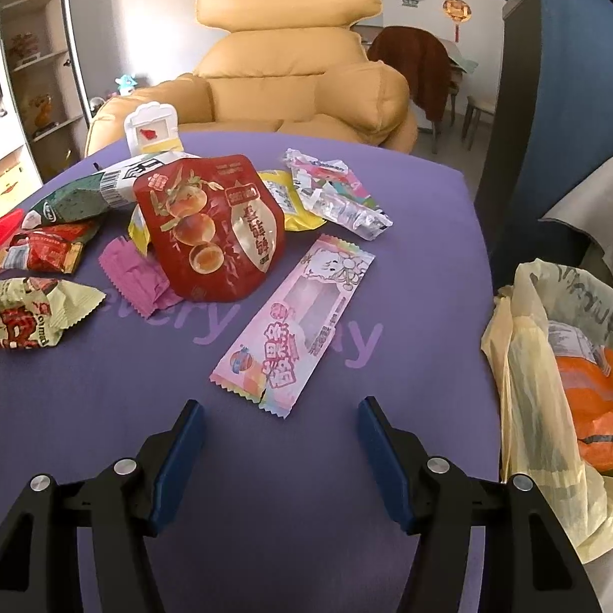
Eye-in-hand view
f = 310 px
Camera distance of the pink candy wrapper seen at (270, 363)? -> 5.3 inches
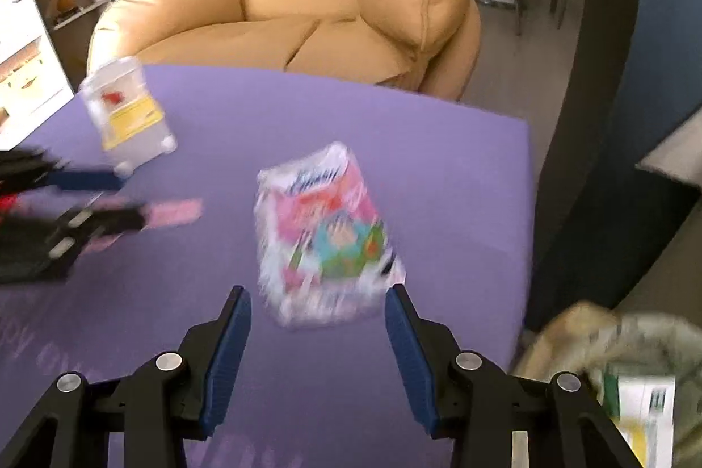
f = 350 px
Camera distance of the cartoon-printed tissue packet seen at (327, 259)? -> 6.6 inches
